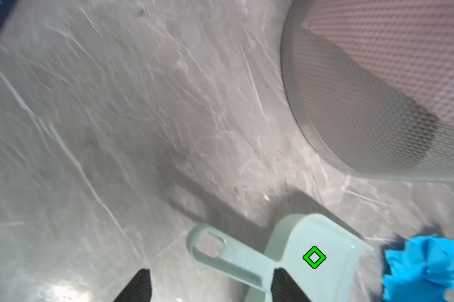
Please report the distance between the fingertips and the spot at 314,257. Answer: Approx. 14.6 cm.
